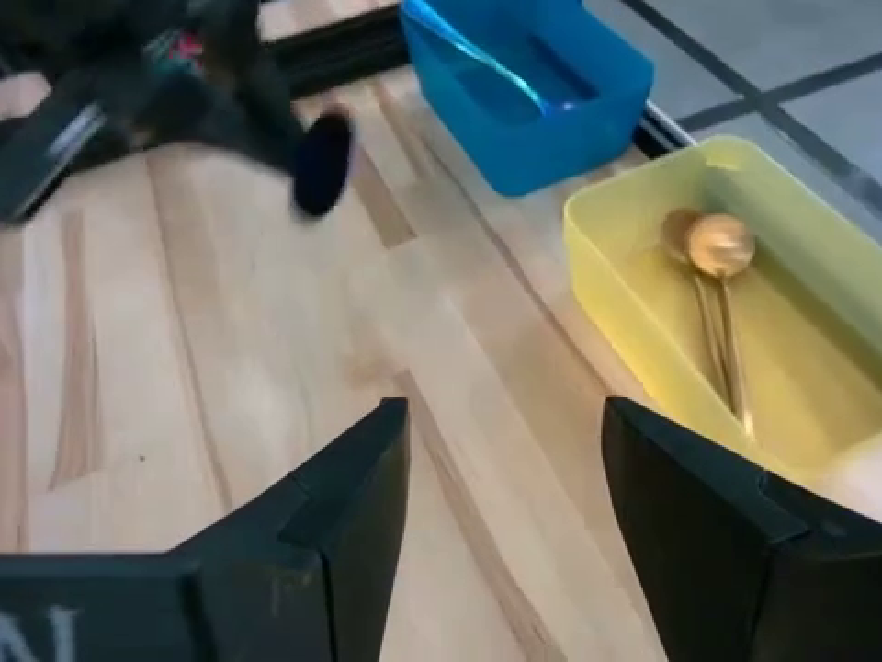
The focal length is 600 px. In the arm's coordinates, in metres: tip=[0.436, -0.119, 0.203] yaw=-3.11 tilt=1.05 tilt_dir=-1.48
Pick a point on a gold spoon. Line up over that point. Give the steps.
Gold spoon: at (723, 247)
Where the gripper would land: (533, 653)
Gap right in the image ~ 0.130 m
Gap up in the image ~ 0.210 m
Image right, in the arm's axes = (cos(yaw), sin(yaw)) = (cos(-3.11), sin(-3.11)) = (-1.000, -0.032)
Image up, in the arm's axes = (-sin(yaw), cos(yaw)) = (0.032, -1.000)
Move = gap right * image right + gap up * image up = 0.130 * (-1.000, -0.032) + 0.210 * (0.032, -1.000) = (-0.123, -0.214) m
New position = tip + move = (0.436, -0.119) + (-0.123, -0.214) = (0.313, -0.333) m
Length of the move = sqrt((-0.123)**2 + (-0.214)**2) = 0.247 m
Lined up before the move (within 0.02 m)? 0.247 >= 0.02, so no
